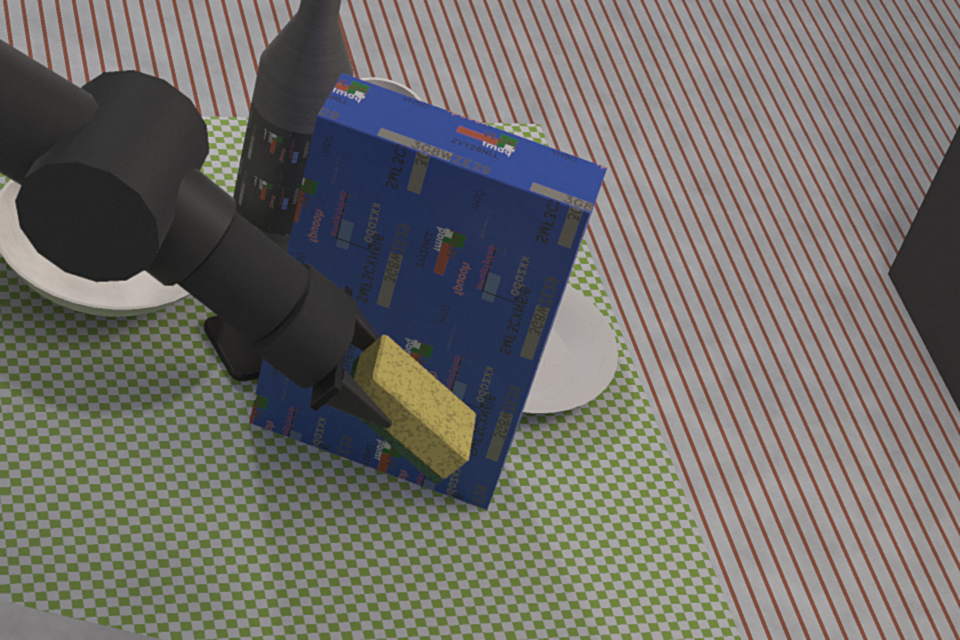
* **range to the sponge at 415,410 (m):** 1.43
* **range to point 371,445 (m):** 1.66
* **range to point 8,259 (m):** 1.69
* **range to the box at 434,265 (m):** 1.53
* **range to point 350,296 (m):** 1.47
